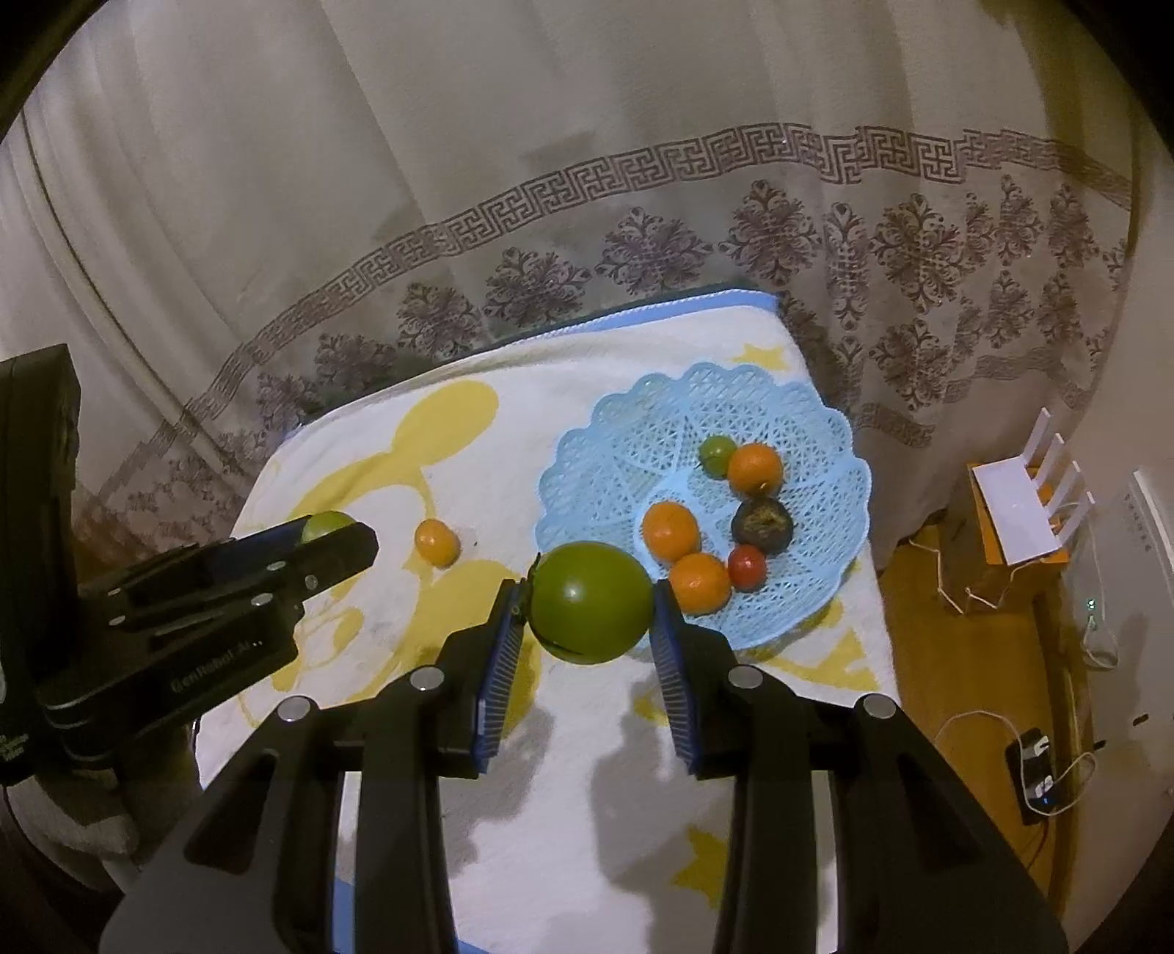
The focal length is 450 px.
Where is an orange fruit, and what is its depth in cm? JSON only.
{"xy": [698, 577], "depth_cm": 25.3}
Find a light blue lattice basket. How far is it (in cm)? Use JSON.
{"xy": [633, 459], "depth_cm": 34.6}
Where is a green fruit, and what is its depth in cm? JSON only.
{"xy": [593, 591], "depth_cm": 10.5}
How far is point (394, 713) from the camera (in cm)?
6.4
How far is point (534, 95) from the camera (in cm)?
34.0
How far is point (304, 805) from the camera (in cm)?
4.3
